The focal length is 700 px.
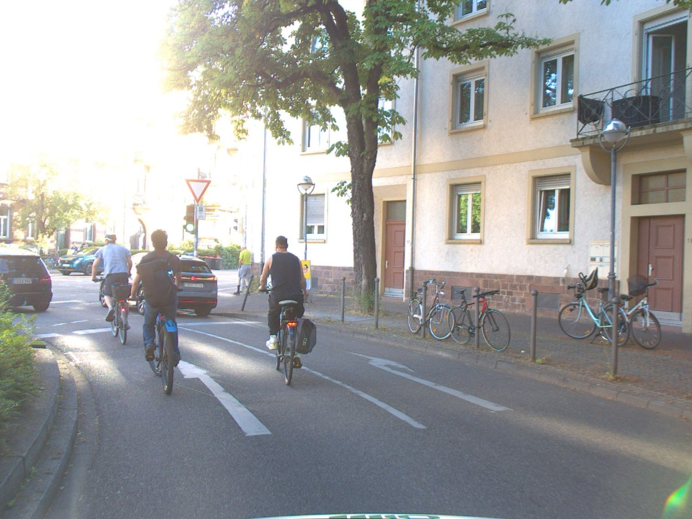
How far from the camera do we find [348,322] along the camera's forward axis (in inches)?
628

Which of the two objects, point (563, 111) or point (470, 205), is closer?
point (563, 111)

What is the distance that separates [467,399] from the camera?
25.4 ft

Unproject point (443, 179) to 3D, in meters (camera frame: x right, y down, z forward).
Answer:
(2.87, -2.25, 20.57)

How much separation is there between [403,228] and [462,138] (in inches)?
157

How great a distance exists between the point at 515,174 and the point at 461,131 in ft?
7.76

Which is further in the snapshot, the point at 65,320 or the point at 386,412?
the point at 65,320

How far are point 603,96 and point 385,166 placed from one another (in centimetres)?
790

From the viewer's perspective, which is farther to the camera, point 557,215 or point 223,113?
point 223,113

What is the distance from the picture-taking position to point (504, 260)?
18.6m

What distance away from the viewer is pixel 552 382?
9.33 meters

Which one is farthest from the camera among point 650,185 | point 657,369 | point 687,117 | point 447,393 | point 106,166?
point 106,166

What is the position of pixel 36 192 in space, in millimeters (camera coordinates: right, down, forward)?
(-20447, -4221, 46090)

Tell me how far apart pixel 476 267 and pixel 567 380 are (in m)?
10.3

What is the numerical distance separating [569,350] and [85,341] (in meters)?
8.50

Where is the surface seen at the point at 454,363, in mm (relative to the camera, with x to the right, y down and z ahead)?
(1708, 1549, 10962)

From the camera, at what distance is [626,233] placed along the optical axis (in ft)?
50.6

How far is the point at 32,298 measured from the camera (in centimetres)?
1701

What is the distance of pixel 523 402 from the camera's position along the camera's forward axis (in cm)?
777

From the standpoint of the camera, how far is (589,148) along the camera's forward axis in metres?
15.4

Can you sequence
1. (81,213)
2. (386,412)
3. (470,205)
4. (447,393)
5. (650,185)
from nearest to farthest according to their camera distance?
(386,412)
(447,393)
(650,185)
(470,205)
(81,213)

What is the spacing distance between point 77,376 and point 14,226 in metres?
45.6

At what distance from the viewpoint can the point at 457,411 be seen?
712cm
